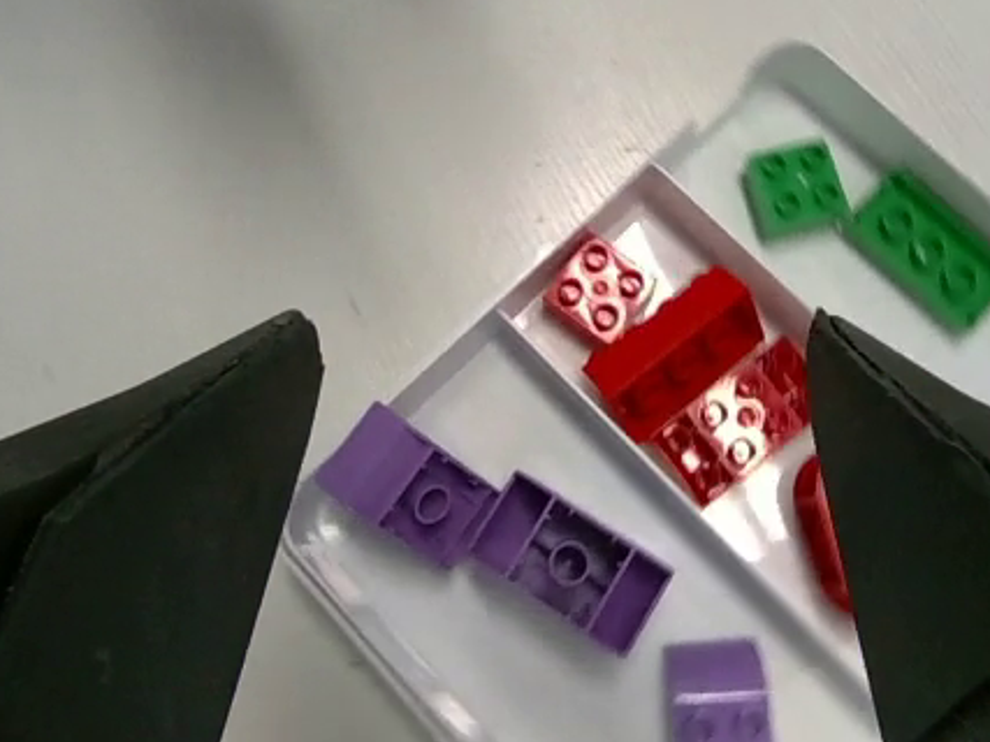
1. If the image is rotated 180 degrees, which side of the purple brick at 715,675 does the purple lego at 548,548 end up on: left or right?
right
2. Camera's view: is rightward or leftward the way to push the purple lego at 548,548 so it ends up touching the purple brick at 715,675?
rightward
